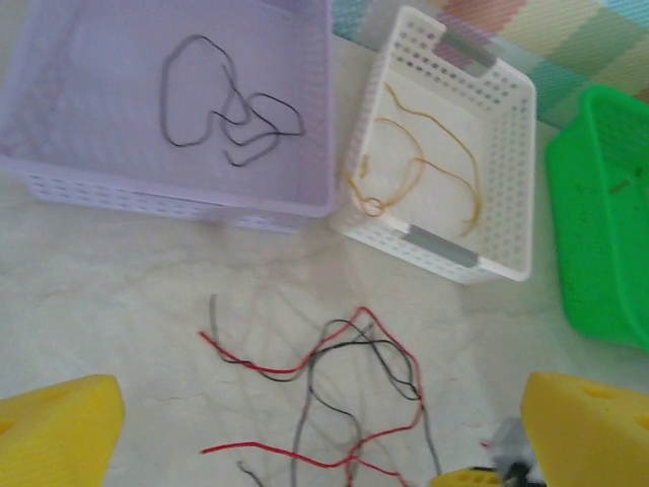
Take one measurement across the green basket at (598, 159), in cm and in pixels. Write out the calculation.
Real size ≈ 34.0 cm
Edges: (597, 86), (597, 338)
Size in the image = 338 − 86 = 252 px
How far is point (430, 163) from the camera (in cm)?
51.2
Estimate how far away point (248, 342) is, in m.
0.363
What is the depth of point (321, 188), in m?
0.364
